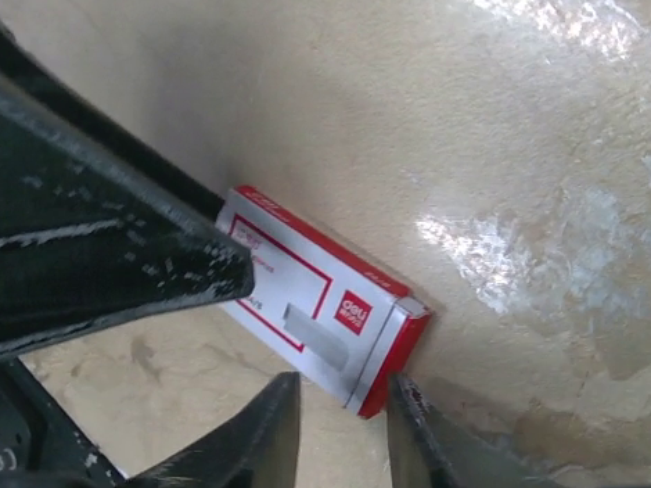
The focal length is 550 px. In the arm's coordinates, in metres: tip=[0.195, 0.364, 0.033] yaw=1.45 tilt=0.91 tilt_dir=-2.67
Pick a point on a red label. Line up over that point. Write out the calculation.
Red label: at (352, 314)
Where the gripper would land: (362, 376)
Offset right in the picture ≈ -0.003 m
Offset up in the picture ≈ 0.018 m
Picture right, in the arm's axes = (cos(yaw), sin(yaw)) = (cos(1.45), sin(1.45)) = (0.121, 0.993)
Picture up, in the arm's axes = (-sin(yaw), cos(yaw)) = (-0.993, 0.121)
Move = offset right · picture right + offset up · picture up = -0.003 · (0.121, 0.993) + 0.018 · (-0.993, 0.121) = (-0.018, -0.001) m
Goal = tip + move = (0.195, 0.364) + (-0.018, -0.001) = (0.177, 0.363) m
Distance to move = √((-0.018)² + (-0.001)²) = 0.018 m
Lined up already (within 0.02 m)? 0.018 < 0.02, so yes
